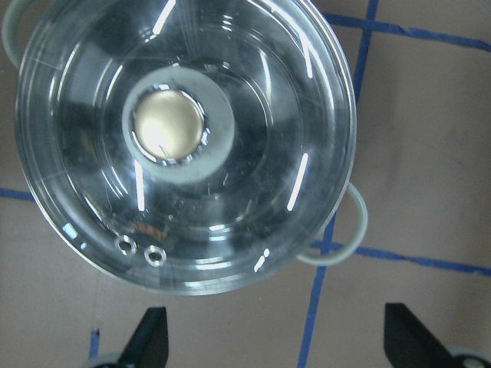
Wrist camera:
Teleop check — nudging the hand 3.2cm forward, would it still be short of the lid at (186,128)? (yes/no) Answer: yes
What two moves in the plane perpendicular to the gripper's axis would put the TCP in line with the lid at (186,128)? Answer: 4.5cm to the left; 8.4cm up
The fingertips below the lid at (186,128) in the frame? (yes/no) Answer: yes
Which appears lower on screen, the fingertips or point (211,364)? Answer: point (211,364)
